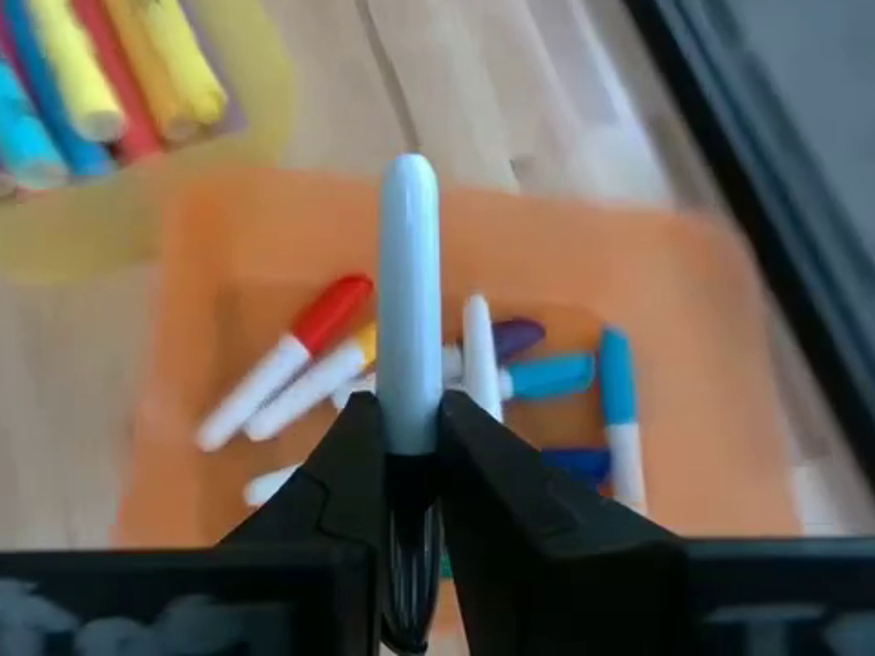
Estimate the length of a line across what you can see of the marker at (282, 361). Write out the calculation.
True span ≈ 8.9 cm
Endpoints: (202, 448), (362, 276)
Span in the image = √((362 - 202)² + (448 - 276)²) = 235 px
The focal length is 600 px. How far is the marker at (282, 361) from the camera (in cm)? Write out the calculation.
Distance = focal length · true span / span in the image = 600 · 8.9 / 235 = 22.7 cm
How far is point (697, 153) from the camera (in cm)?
29.8
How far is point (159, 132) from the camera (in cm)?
24.1
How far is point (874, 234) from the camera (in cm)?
29.5
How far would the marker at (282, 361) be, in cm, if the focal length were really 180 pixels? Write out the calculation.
Distance = focal length · true span / span in the image = 180 · 8.9 / 235 = 6.8 cm
